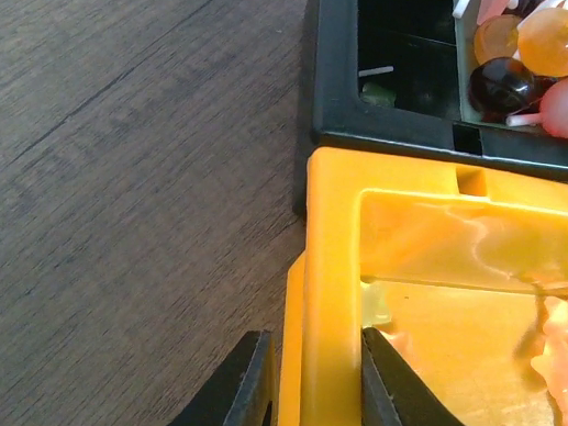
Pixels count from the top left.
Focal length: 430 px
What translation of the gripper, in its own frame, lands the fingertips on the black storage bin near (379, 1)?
1.2 inches right, 2.8 inches up, 5.3 inches forward
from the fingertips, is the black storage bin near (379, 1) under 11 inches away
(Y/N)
Y
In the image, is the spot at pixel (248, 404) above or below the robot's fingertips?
below
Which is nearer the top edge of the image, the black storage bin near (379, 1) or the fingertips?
the black storage bin near (379, 1)
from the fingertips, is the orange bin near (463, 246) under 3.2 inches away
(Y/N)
Y
